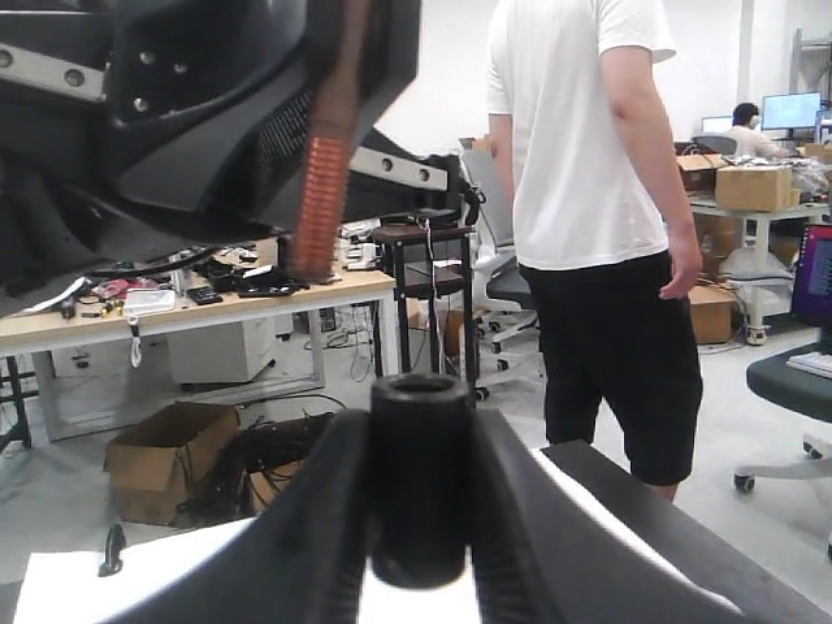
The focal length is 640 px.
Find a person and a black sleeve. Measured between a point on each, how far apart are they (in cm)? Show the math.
Person: pixel (586, 221), depth ≈ 121.8 cm
Black sleeve: pixel (419, 489), depth ≈ 10.5 cm
Offset in the image plane ≈ 35.5 cm
Depth offset = 121.8 - 10.5 = 111.3 cm
Straight-line distance = √(offset in the image plane² + depth offset²) = √(35.5² + 111.3²) = 116.8 cm
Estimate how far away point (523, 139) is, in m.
1.324
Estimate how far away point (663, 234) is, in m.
1.187
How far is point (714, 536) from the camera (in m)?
0.661
